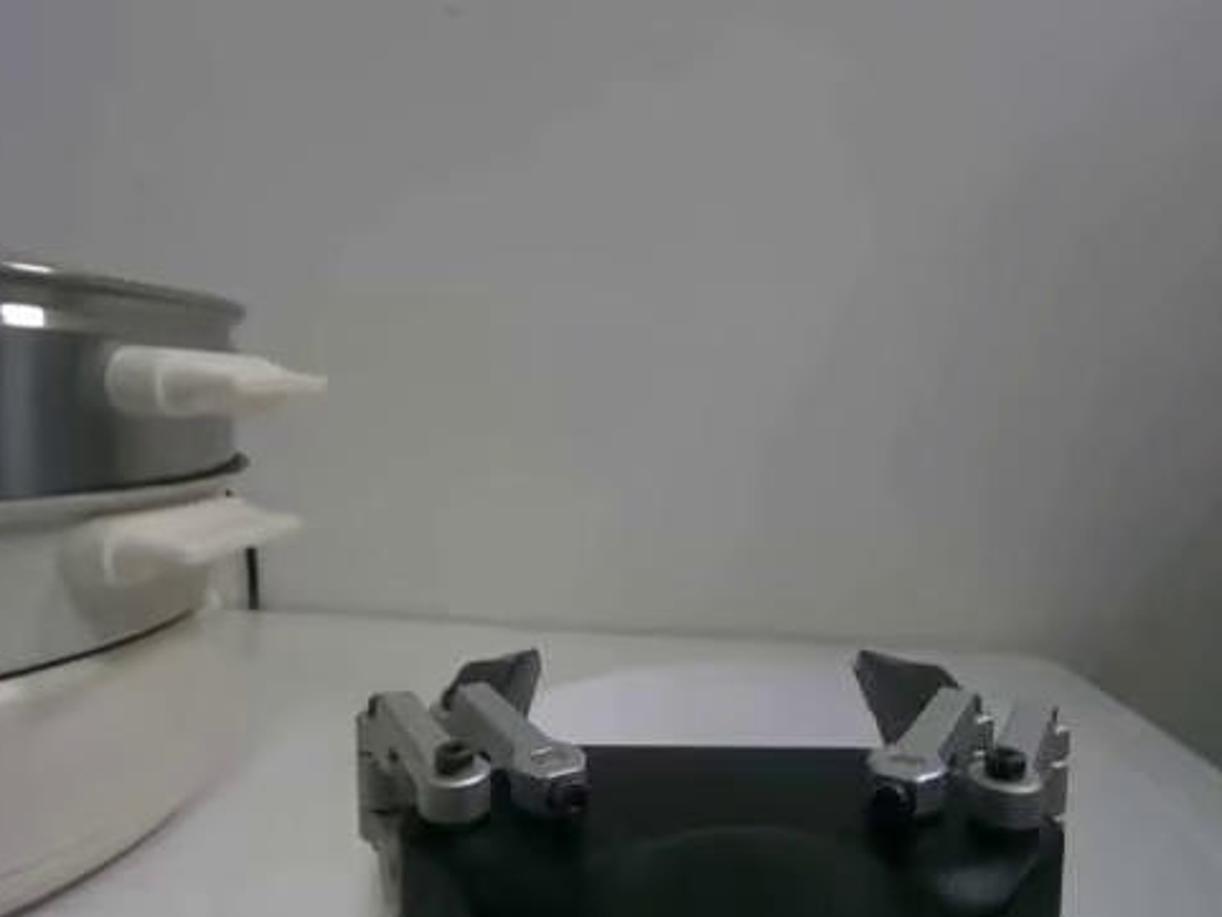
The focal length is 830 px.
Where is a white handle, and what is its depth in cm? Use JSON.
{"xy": [163, 382], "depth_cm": 28.1}
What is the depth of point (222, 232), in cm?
62.1
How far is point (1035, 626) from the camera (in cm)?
66.3
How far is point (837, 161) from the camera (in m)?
0.611
